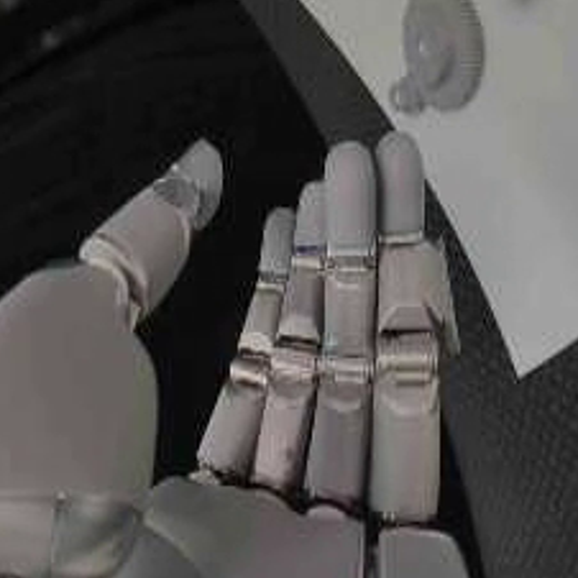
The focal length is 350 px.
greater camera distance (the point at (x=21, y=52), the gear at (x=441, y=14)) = The point at (x=21, y=52)
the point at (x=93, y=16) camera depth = 98.1cm
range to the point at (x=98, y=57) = 105.6cm
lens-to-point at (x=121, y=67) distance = 102.5cm
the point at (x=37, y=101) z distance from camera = 96.7cm
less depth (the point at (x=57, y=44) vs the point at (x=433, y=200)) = The point at (x=433, y=200)
